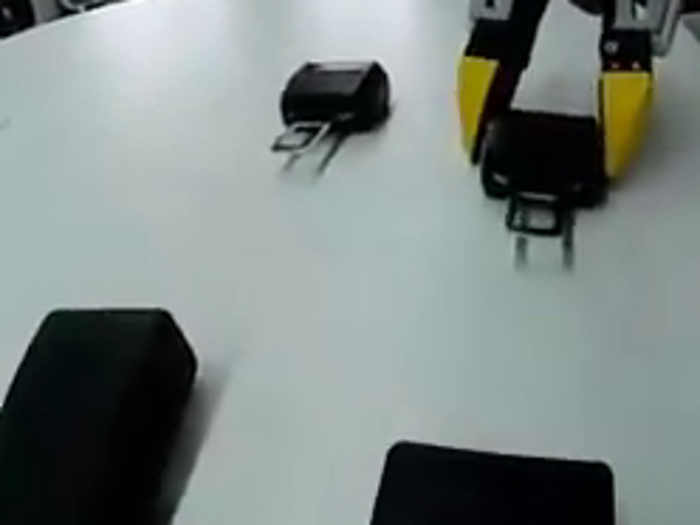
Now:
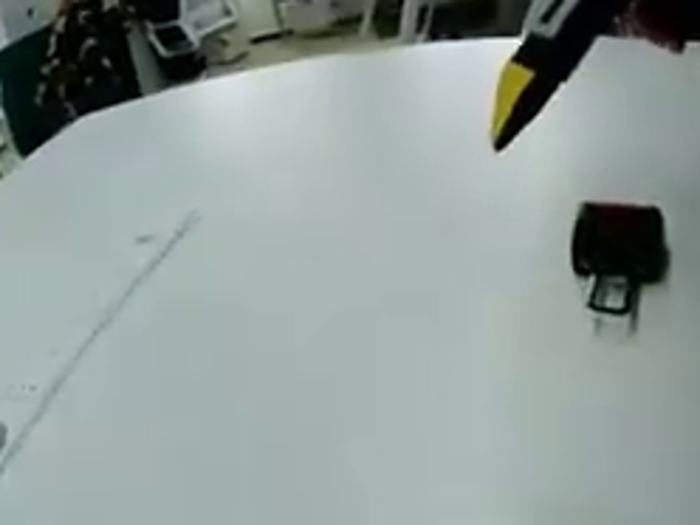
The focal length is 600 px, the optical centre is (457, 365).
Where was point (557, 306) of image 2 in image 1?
[262, 155]
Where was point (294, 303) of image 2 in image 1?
[49, 175]
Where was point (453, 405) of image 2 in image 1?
[130, 237]
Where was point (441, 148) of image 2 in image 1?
[232, 49]
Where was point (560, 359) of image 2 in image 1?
[241, 196]
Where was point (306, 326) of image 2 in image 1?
[48, 190]
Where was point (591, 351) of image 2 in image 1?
[274, 187]
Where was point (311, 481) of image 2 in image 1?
out of view
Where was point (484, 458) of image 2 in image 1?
[136, 277]
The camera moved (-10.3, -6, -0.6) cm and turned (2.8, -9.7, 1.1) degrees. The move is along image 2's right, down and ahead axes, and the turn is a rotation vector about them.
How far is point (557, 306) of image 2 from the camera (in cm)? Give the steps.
Match in image 1: (262, 155)
Lens distortion: too large to triangulate
Depth by eye ≈ 30.3 cm
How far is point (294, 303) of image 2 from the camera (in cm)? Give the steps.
Match in image 1: (49, 175)
Lens distortion: too large to triangulate
Depth by eye ≈ 33.9 cm
